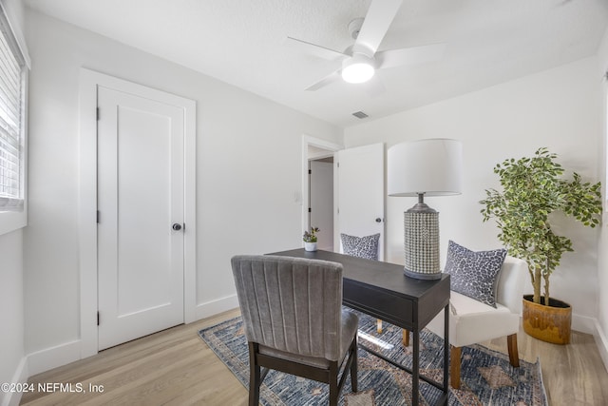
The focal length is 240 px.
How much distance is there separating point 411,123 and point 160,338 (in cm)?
366

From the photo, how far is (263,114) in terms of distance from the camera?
9.69 ft

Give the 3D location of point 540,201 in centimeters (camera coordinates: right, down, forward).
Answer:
(191, -2, 198)

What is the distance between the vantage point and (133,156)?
6.69 ft

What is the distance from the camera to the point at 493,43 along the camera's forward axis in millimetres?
1916

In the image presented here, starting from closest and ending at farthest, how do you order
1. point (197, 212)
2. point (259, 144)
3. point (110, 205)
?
point (110, 205)
point (197, 212)
point (259, 144)

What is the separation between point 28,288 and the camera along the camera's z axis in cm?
162

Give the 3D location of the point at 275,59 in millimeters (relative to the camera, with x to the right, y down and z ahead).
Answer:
(-247, -1264, 2158)

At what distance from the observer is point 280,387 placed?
4.97ft

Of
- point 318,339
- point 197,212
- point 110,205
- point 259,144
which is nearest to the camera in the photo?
point 318,339

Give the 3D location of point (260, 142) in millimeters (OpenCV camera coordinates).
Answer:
(-516, -725, 2922)

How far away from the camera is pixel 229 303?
2.64 meters

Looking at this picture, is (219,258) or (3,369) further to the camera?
(219,258)

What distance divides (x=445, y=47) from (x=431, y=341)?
6.99ft

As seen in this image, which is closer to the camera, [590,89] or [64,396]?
[64,396]

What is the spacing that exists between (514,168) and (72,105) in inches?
141

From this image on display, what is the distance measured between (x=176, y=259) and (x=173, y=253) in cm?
6

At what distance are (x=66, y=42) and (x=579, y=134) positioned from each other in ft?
13.8

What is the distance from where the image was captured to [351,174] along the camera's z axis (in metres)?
3.76

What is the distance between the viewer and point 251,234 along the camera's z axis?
112 inches

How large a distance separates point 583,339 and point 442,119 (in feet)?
8.04

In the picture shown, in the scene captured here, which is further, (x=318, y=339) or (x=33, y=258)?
(x=33, y=258)

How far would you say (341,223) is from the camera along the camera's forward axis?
3.85m
